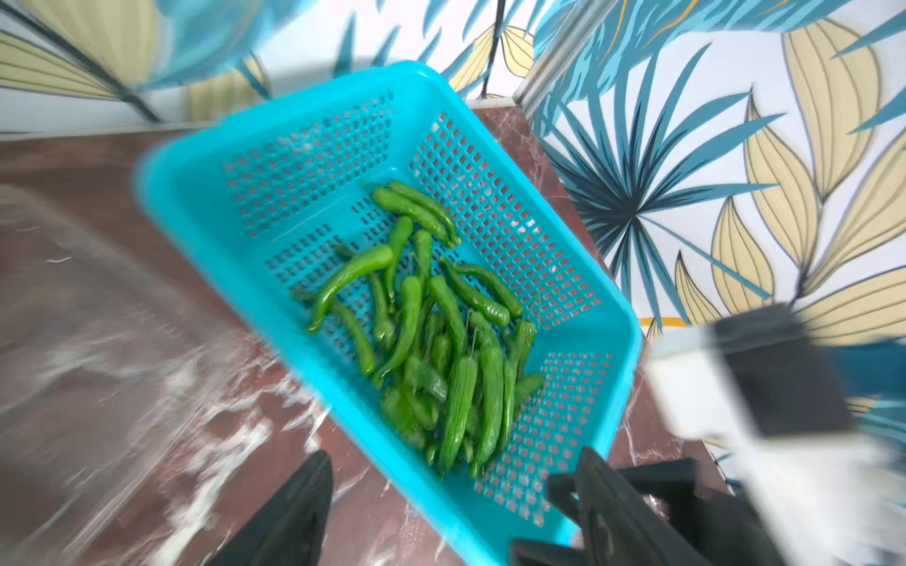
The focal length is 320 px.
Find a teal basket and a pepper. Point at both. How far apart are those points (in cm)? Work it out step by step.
Teal basket: at (253, 191), depth ≈ 24.9 cm
Pepper: at (375, 258), depth ≈ 31.3 cm
Offset across the image ≈ 9.3 cm
Depth offset = 31.3 - 24.9 = 6.4 cm
Distance = sqrt(offset across the image^2 + depth offset^2) = sqrt(9.3^2 + 6.4^2) = 11.3 cm
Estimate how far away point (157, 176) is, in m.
0.181
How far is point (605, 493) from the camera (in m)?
0.076
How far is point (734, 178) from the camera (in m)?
0.406
